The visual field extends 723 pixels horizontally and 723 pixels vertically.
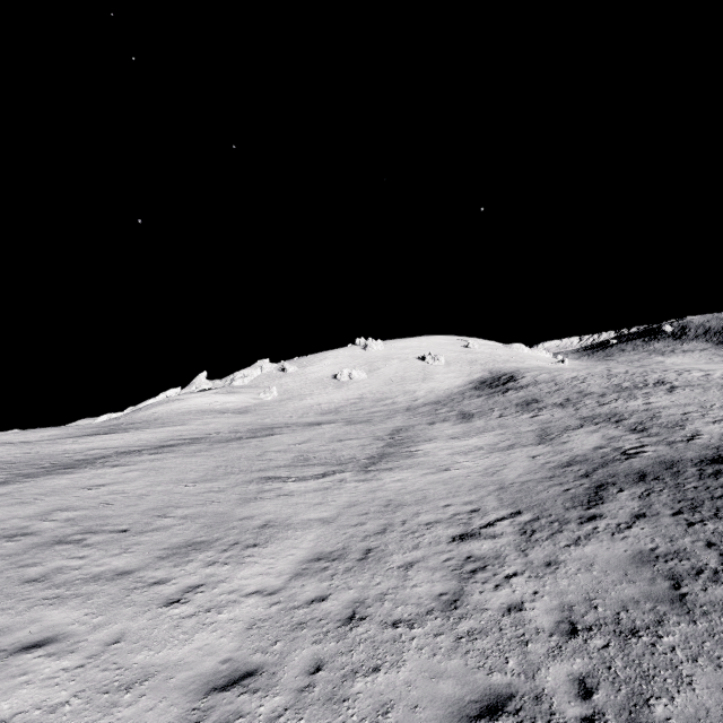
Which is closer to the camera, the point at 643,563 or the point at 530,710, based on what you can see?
the point at 530,710

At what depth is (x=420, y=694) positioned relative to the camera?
545 cm

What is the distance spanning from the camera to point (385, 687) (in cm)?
563

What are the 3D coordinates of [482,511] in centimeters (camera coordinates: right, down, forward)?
(414, 510, 1232)

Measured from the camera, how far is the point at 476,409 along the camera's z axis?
39.4m

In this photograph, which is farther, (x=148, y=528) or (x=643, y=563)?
(x=148, y=528)

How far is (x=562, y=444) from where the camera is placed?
1988cm

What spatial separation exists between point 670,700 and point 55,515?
17.9m

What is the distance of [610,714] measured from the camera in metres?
4.84

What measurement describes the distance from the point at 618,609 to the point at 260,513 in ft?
35.8

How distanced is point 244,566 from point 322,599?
2796 mm

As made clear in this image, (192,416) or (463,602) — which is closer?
(463,602)

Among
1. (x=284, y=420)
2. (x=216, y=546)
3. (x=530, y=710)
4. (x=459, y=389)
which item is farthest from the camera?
(x=459, y=389)

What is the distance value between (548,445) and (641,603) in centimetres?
1418

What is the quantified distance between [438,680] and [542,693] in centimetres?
149

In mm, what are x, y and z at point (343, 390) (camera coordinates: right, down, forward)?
(-3702, 6091, 76438)

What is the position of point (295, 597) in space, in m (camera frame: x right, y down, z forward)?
(-1.52, 5.41, 8.30)

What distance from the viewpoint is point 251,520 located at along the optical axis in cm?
1284

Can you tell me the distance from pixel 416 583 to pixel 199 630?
15.4 feet

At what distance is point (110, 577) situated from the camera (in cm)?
929

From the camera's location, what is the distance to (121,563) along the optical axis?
10.0 meters

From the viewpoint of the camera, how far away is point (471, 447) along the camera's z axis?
22109 mm

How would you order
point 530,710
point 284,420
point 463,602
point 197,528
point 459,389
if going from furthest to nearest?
point 459,389 → point 284,420 → point 197,528 → point 463,602 → point 530,710
